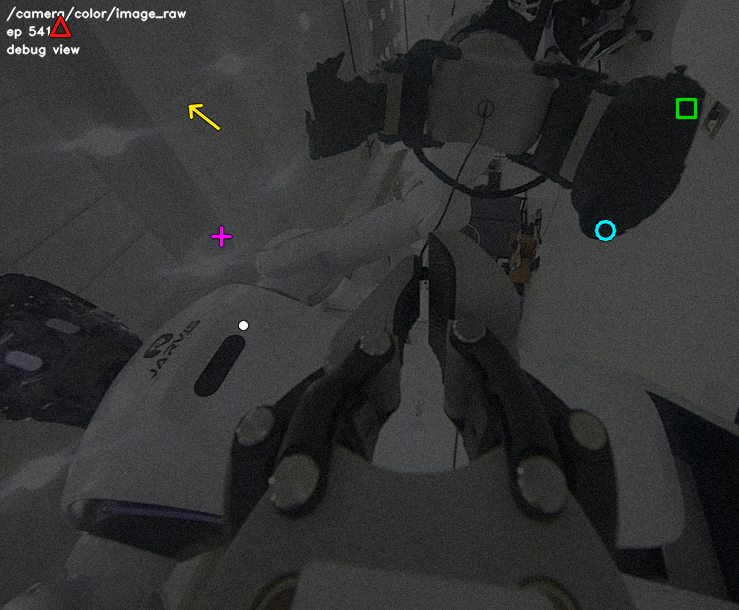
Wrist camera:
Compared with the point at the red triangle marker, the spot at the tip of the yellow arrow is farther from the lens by 3 feet.
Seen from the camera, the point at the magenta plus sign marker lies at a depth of 16 feet.
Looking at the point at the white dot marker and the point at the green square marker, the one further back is the point at the white dot marker.
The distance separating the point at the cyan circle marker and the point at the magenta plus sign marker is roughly 17 feet.
